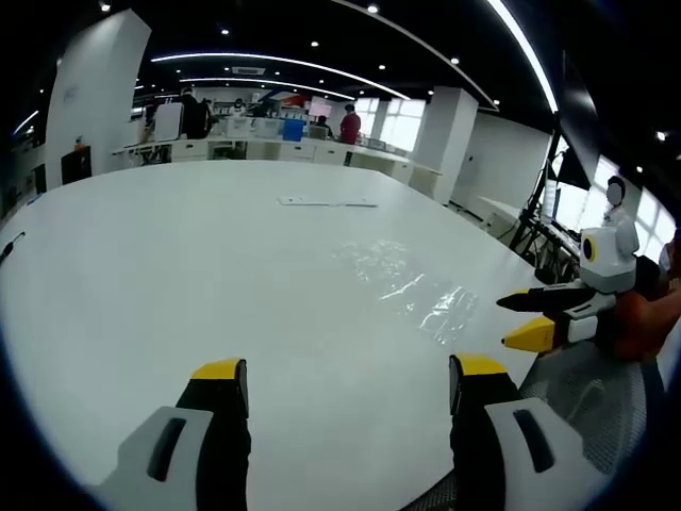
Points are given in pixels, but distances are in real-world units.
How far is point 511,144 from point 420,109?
2.451 metres

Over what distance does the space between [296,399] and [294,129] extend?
8.109 ft

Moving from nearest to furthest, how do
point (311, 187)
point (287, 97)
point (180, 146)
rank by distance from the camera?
point (311, 187) < point (180, 146) < point (287, 97)

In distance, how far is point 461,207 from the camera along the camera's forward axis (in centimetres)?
473.4

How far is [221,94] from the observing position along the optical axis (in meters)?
4.277

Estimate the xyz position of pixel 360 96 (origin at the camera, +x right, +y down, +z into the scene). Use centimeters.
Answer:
(43.8, -525.5, 593.9)

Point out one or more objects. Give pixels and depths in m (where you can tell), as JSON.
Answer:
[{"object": "bag", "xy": [410, 282], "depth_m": 0.366}, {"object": "tripod", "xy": [537, 229]}]

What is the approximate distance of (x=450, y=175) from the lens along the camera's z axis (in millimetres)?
4092

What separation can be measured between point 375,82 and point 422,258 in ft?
20.116

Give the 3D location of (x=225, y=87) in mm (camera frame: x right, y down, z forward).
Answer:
(-3370, -4738, 4221)

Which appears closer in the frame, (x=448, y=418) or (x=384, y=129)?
(x=448, y=418)

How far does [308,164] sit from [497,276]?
3.086 feet

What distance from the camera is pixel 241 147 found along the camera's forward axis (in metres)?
3.573

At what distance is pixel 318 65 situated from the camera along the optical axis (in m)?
3.708

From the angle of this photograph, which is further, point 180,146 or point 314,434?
point 180,146

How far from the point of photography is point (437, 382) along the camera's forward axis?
0.679 ft

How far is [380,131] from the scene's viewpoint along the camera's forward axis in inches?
230.54

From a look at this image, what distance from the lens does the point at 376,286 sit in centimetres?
33.6
